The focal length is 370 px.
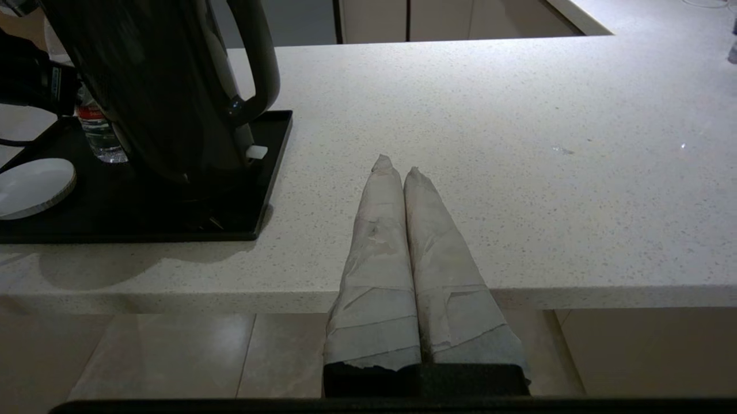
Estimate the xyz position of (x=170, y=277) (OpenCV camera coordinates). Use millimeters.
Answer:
(-192, 65, 355)

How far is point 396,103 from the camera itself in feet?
1.86

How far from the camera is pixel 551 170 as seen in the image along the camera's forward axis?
0.44m

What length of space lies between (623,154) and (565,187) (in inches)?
4.32

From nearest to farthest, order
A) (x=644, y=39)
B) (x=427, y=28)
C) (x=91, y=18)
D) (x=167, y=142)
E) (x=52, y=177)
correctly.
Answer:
(x=91, y=18) < (x=167, y=142) < (x=52, y=177) < (x=644, y=39) < (x=427, y=28)

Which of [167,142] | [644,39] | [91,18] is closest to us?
[91,18]

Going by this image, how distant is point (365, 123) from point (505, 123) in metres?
0.19

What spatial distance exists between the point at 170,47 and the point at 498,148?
37.5 cm

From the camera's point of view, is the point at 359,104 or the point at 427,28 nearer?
the point at 359,104

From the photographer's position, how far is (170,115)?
344mm

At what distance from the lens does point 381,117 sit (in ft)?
1.77

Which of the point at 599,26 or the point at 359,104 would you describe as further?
the point at 599,26

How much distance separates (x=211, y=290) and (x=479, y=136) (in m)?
0.37

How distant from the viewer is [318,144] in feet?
1.63

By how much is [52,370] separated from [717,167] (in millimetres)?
1529

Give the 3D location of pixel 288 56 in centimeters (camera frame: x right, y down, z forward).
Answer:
(-15.8, -29.5, 71.3)

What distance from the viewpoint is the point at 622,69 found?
61.8 centimetres

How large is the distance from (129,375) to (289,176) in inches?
41.28

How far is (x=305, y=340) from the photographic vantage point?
1162 mm

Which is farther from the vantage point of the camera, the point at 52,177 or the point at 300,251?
the point at 52,177

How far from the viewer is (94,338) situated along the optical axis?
3.815 feet

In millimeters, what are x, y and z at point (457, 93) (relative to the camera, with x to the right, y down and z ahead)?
(135, -181, 579)

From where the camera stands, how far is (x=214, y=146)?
379 millimetres
